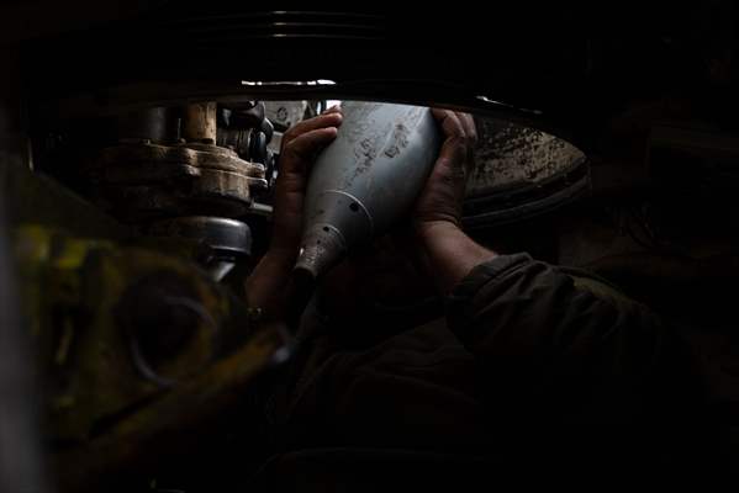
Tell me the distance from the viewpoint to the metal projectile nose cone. The camera is 143.6cm from the metal projectile nose cone.
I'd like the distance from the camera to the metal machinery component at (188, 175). It's about 131.3cm away.
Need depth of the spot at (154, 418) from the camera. Its depth is about 79.2cm.
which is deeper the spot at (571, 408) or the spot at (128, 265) That would be the spot at (571, 408).
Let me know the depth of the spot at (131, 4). Around 103.2cm.
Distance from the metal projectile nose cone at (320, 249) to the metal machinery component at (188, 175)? Roughly 20.2cm.
